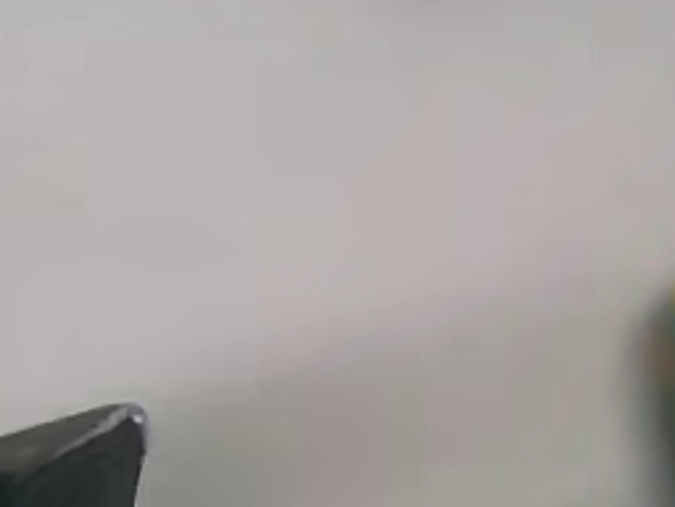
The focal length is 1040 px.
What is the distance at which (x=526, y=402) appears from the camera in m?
0.15

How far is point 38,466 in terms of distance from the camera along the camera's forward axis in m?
0.08

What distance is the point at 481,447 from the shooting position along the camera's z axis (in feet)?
0.49

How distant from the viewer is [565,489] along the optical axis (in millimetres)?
148

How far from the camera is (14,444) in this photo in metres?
0.09

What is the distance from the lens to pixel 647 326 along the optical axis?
0.17 metres

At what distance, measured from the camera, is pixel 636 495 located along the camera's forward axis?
15.0cm

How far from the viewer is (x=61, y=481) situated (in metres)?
0.08

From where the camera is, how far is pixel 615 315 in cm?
17.0
